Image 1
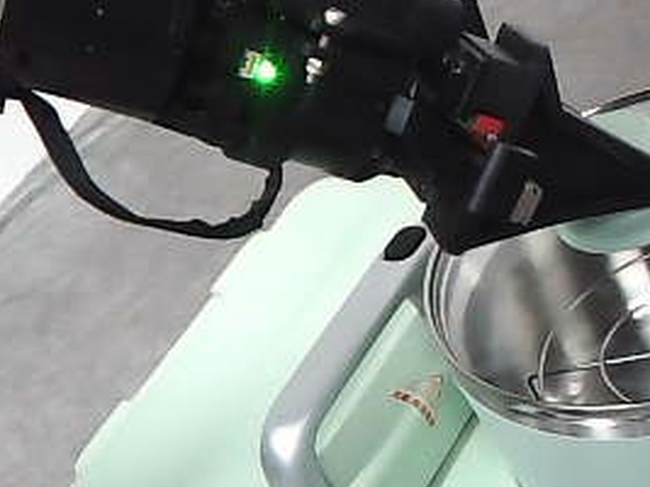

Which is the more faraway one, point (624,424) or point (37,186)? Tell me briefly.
That would be point (37,186).
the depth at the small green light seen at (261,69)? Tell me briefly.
Roughly 307 mm from the viewpoint.
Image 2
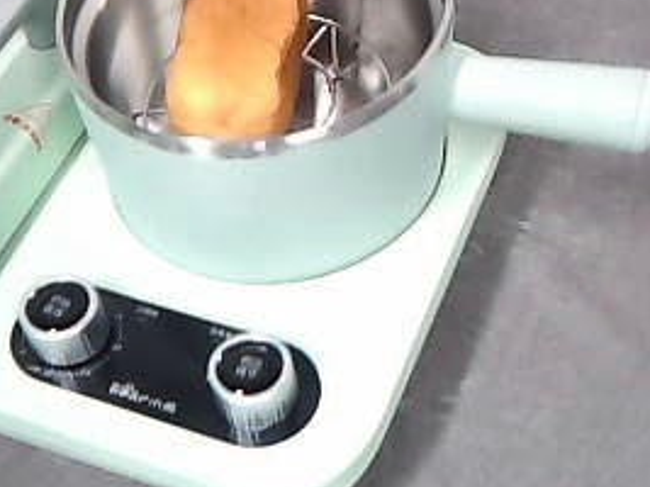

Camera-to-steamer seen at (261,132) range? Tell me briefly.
Around 431 mm.
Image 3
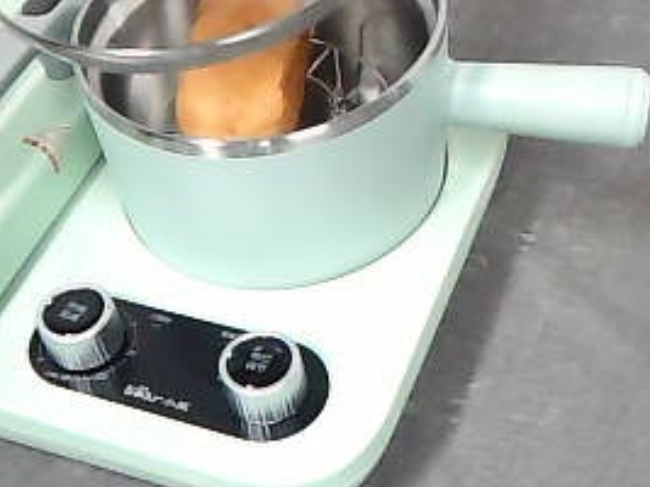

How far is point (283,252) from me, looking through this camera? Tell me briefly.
Around 458 mm.
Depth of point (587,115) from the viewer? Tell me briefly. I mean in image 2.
It's about 426 mm away.
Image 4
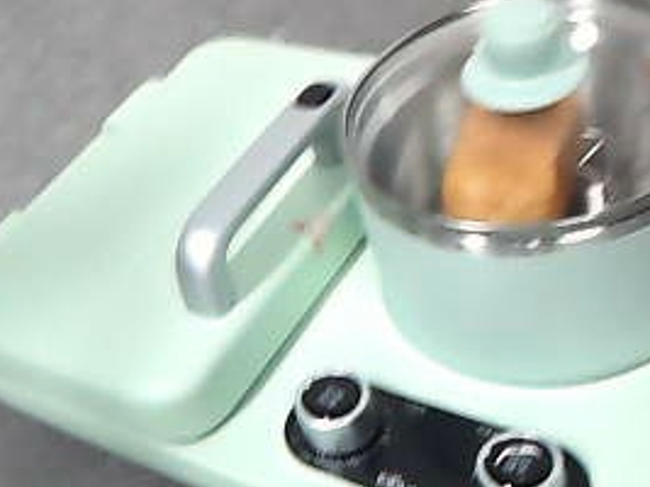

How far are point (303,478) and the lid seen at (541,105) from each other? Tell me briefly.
That's roughly 179 mm.
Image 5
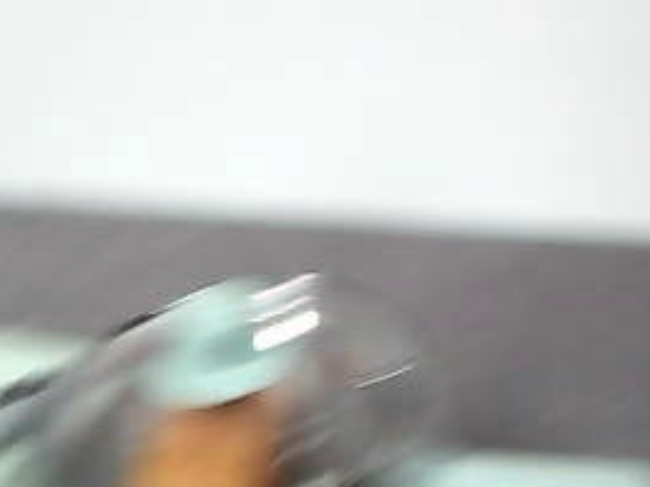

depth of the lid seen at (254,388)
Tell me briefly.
401 mm, roughly.
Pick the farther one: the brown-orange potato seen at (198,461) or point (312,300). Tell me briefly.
Point (312,300) is the farther one.
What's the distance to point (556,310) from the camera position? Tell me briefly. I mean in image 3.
521 mm from the camera.
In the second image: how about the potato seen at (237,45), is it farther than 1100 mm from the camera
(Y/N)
N.
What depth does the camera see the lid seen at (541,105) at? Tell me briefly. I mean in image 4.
436 mm, roughly.
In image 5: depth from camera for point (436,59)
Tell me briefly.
I'd say 778 mm.
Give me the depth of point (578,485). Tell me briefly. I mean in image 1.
About 363 mm from the camera.
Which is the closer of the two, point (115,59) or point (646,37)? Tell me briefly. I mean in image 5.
That would be point (646,37).
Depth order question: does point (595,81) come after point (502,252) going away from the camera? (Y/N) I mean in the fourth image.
Y.
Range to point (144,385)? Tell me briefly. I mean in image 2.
About 432 mm from the camera.
